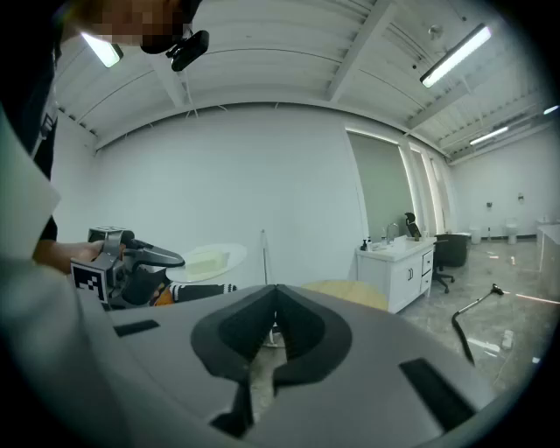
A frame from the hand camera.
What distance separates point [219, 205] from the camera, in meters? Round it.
1.20 meters.
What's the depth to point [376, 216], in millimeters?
1592 millimeters.
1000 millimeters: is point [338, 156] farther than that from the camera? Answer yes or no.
Yes.
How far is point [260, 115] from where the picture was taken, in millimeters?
1376 millimeters.
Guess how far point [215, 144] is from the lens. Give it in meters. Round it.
1.26 meters.
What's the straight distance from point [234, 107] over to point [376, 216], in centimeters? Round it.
238 centimeters.
